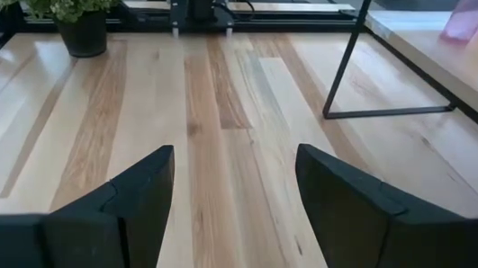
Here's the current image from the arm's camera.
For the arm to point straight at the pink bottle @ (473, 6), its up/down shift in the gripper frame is 0.05 m up.
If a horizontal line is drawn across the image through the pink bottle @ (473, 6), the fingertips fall below it.
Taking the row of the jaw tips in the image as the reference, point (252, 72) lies above it.
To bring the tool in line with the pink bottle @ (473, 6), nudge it right.
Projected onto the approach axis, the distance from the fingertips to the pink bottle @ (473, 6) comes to 0.16 m.
